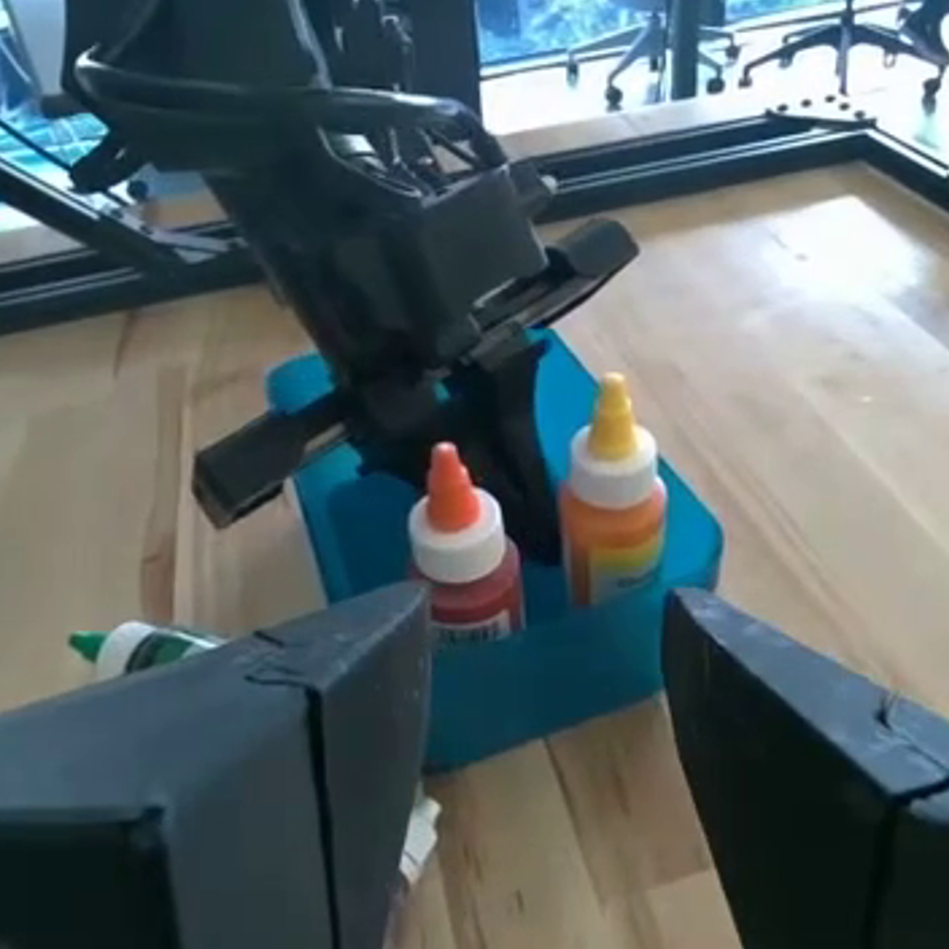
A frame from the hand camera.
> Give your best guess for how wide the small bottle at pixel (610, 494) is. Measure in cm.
Around 3.1 cm across.
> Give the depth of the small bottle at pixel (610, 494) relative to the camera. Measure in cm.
I'd say 26.5 cm.
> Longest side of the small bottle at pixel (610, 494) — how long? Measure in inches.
It measures roughly 2.8 in.
